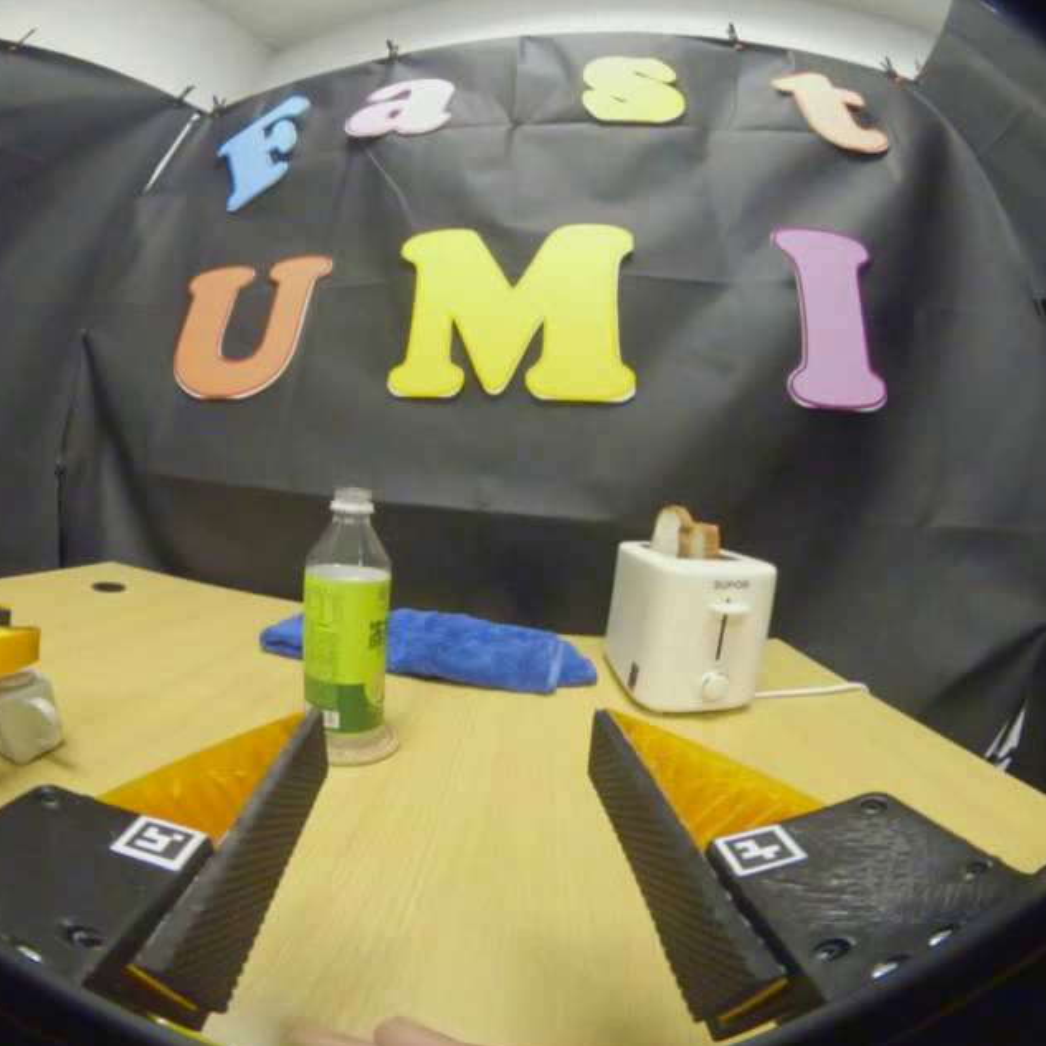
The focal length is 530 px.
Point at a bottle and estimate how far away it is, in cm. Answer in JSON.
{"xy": [346, 625], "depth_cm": 34.2}
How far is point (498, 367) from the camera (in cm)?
73.6
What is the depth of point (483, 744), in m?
0.38
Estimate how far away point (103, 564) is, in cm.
86.9
